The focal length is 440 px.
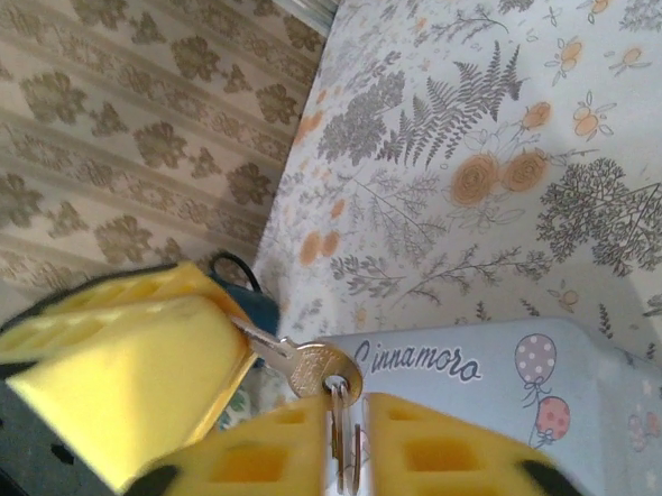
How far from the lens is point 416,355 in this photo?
0.19 m

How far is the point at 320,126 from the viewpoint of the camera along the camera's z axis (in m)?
0.57

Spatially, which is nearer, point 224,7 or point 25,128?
point 25,128

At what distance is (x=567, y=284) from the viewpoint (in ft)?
0.74

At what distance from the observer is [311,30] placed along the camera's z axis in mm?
746

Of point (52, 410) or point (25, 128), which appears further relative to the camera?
point (25, 128)

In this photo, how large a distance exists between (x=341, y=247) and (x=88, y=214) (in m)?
0.36

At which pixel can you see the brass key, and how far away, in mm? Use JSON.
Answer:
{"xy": [307, 369], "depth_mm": 98}

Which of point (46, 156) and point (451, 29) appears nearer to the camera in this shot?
point (451, 29)

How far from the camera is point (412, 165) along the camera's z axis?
0.38 m

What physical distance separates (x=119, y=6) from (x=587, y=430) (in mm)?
702

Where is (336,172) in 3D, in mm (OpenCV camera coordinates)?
(6, -84, 489)

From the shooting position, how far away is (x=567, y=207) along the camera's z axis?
0.786ft

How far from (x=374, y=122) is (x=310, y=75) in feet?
1.11

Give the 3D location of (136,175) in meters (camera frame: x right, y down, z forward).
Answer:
(-0.265, -0.099, 0.602)

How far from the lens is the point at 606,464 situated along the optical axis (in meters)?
0.12

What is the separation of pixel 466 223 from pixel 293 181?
327mm

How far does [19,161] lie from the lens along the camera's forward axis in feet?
1.75
